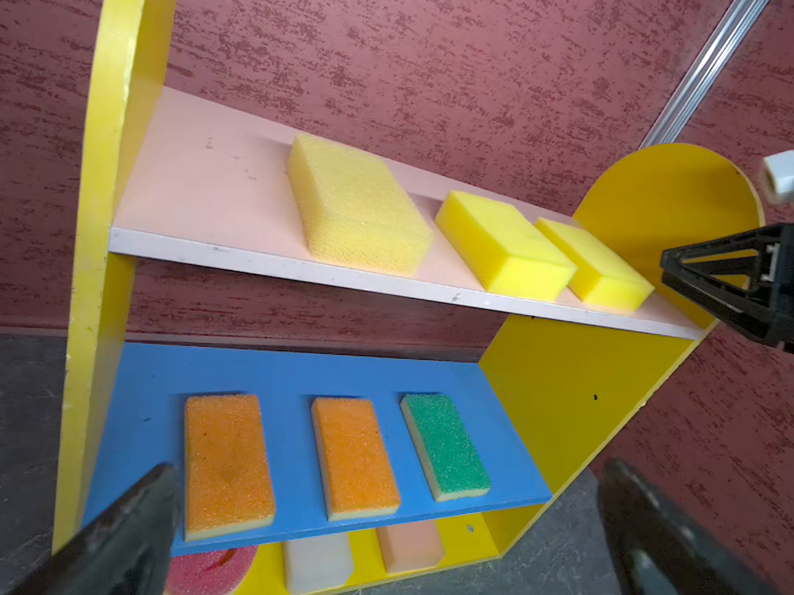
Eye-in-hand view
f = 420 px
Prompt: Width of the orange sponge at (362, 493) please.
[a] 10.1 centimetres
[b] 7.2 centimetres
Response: b

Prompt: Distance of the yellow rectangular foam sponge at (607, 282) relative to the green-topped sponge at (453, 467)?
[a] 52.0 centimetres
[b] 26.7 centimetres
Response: b

